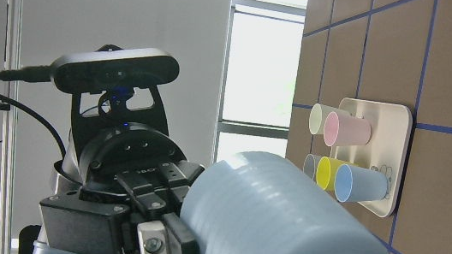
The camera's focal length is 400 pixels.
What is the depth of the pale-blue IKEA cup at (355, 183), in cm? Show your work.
Real size ≈ 10.1 cm
Edge pixels: (335, 183), (387, 183)
Size in pixels = 387 − 335 = 52 px
Depth = focal length × real size ÷ size in pixels = 400 × 10.1 ÷ 52 = 77.7 cm
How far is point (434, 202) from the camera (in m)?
0.65
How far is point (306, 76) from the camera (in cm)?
131.0
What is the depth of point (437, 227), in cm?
63.6
